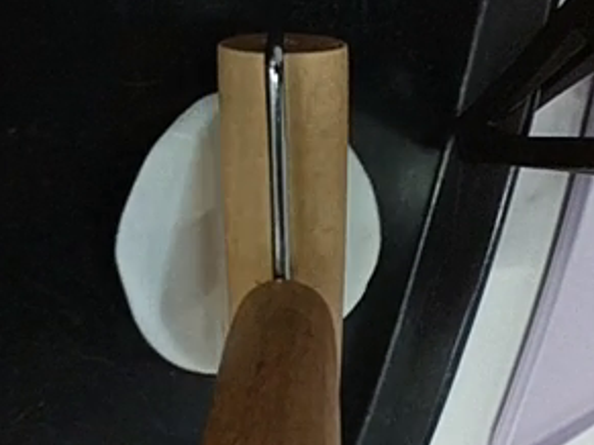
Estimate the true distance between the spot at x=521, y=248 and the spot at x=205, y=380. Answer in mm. They're about 179 mm apart.
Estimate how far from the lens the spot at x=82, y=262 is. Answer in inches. That's 6.5 in.
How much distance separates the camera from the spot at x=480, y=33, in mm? Around 244 mm.
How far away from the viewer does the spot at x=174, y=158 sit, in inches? 6.6 in, roughly.
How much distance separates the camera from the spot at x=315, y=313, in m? That's 0.138 m.
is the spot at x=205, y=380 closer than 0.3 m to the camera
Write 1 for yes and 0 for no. 1
